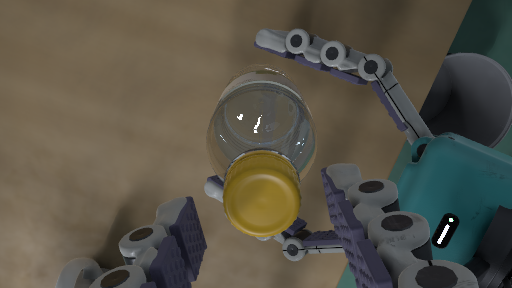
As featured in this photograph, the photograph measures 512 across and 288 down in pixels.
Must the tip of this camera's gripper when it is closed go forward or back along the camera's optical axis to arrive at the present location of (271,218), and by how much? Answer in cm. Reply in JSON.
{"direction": "forward", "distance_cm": 2.2}

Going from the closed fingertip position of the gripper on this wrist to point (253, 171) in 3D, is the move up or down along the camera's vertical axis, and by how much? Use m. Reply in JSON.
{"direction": "up", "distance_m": 0.019}

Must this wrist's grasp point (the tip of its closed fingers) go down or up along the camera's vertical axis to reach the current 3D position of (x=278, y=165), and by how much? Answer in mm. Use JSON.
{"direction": "up", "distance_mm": 21}

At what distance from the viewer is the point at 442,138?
216 mm

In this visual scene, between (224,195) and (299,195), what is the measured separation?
2.9 centimetres

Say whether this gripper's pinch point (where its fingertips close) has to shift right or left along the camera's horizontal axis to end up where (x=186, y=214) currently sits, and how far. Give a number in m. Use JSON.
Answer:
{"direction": "left", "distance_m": 0.026}

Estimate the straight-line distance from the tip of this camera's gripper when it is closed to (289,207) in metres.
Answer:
0.024

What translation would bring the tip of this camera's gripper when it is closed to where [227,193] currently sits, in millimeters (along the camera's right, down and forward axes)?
(-13, -11, 20)

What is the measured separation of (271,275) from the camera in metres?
0.424

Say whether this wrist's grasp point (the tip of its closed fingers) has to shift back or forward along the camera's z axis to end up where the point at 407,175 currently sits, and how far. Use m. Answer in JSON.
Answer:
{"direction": "forward", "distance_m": 0.079}

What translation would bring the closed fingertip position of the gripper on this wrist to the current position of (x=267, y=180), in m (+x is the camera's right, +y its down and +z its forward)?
(0.002, -0.016, 0.018)

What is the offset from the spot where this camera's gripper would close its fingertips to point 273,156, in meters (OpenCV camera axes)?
(0.005, -0.025, 0.028)

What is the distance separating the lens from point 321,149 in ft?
1.270

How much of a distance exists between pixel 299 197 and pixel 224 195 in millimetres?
29

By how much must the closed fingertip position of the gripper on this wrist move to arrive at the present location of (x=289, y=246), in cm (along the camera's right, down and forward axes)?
(1.9, 3.5, 12.5)

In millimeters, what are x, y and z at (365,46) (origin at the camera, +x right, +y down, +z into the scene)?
(91, -81, 361)

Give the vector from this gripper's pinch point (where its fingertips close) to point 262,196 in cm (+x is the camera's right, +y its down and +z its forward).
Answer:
(0.0, -1.0, 2.0)

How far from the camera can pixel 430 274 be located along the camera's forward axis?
0.286 ft

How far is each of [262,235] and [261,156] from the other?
0.031m

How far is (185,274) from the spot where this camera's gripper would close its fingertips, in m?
0.029
